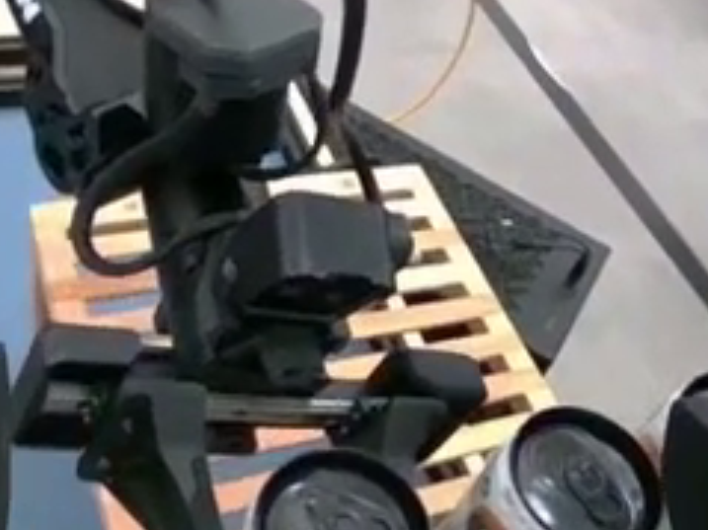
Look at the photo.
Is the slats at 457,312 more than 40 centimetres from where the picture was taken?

yes

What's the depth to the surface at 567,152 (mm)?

roughly 2374 millimetres

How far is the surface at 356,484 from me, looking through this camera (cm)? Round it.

roughly 32 centimetres

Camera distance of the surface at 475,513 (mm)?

roughly 338 millimetres

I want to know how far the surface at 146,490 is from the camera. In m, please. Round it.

roughly 0.33 metres

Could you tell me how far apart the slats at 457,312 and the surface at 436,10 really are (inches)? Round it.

roughly 87 inches

